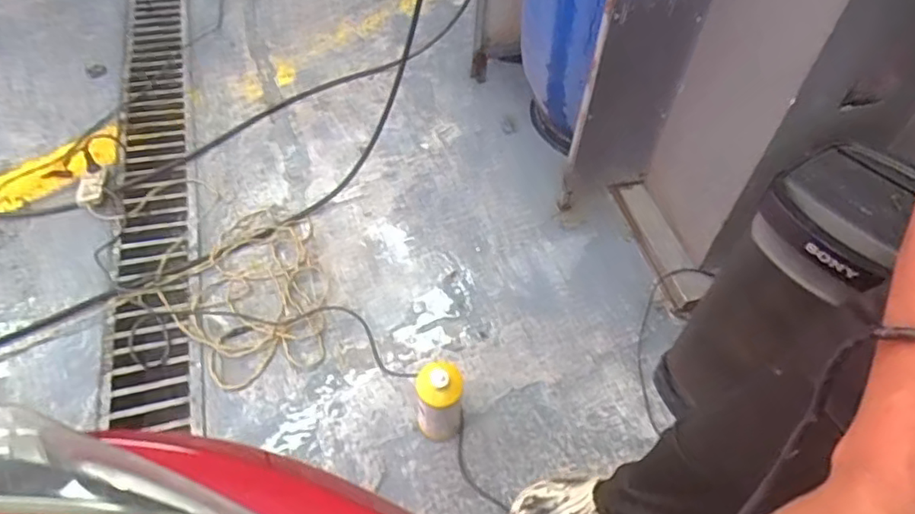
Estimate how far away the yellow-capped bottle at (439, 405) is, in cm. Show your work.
Edges: (439, 360), (439, 441)
Actual size ≈ 16.0 cm
Apparent size = 441 - 360 = 81 px
Focal length ≈ 610 px
Distance from the camera = focal length × actual size / apparent size = 610 × 16.0 / 81 = 120.5 cm
